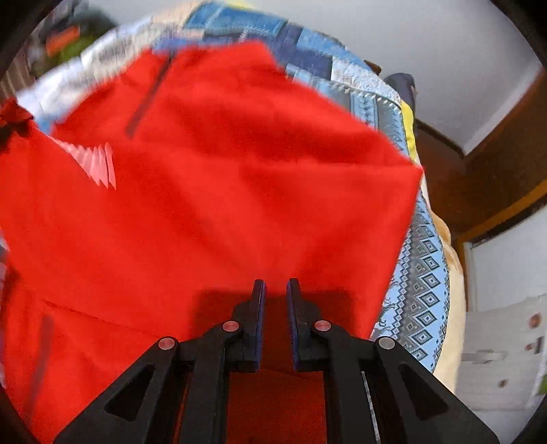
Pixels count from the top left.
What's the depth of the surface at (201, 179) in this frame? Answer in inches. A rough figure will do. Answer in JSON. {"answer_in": 5}
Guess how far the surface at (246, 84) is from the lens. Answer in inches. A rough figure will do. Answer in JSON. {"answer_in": 6}
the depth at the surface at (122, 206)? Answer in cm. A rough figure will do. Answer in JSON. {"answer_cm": 13}
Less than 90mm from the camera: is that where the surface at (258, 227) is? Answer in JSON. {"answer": false}
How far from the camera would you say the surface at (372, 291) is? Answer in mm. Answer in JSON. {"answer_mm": 120}
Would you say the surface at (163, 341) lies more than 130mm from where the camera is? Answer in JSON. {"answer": false}
